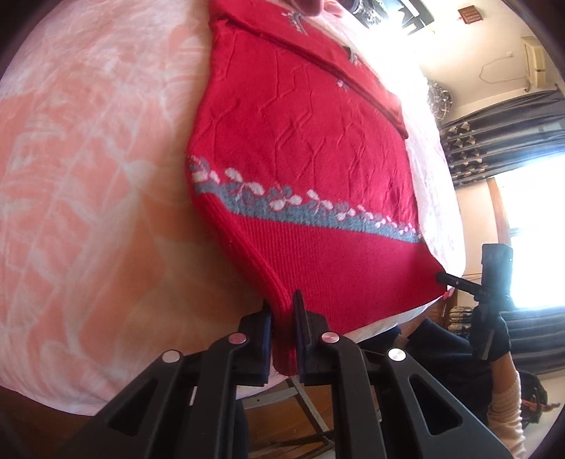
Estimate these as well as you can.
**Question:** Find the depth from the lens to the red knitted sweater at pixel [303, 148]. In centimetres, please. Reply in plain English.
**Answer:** About 19.6 cm from the camera.

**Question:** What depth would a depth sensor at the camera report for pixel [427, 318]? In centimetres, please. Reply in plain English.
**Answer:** Pixel [427, 318] sits about 44.8 cm away.

